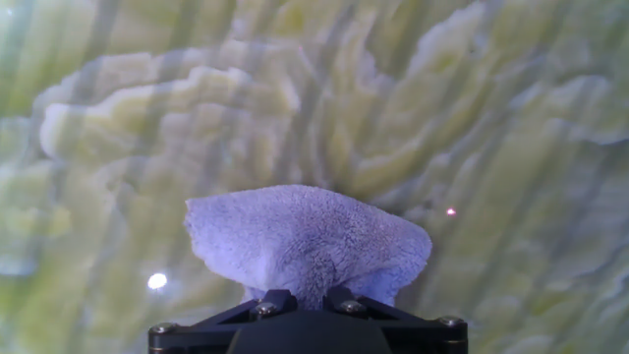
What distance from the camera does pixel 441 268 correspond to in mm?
301

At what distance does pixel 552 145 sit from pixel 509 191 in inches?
1.55

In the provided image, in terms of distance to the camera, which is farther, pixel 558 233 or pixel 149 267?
pixel 558 233

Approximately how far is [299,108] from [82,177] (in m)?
0.133

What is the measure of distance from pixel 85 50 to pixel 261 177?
0.119m

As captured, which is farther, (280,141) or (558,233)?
(558,233)

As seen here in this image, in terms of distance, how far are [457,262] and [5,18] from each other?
0.304 m

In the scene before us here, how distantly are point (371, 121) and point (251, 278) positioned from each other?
125 mm

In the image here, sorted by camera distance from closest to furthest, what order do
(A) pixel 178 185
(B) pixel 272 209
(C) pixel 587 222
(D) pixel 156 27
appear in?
(B) pixel 272 209
(D) pixel 156 27
(A) pixel 178 185
(C) pixel 587 222

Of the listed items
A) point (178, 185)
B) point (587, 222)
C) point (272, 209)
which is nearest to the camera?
point (272, 209)

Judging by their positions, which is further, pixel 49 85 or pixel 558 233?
pixel 558 233

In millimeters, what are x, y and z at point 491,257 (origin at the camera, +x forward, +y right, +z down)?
(303, 119, 57)

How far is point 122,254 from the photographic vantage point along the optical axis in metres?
0.275

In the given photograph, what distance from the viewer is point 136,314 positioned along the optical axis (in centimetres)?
28.6

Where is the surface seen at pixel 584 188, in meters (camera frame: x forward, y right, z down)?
(0.296, 0.177, 0.010)

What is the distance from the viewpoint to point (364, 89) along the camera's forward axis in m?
0.265

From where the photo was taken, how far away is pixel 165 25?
0.803 feet

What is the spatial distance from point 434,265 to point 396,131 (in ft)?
0.316

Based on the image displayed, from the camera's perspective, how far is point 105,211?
267 millimetres

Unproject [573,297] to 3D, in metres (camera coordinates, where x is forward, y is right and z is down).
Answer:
(0.318, 0.182, 0.089)

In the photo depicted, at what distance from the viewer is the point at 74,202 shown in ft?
0.865

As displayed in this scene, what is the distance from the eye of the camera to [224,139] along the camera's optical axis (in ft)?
0.865

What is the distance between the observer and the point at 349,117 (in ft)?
0.880
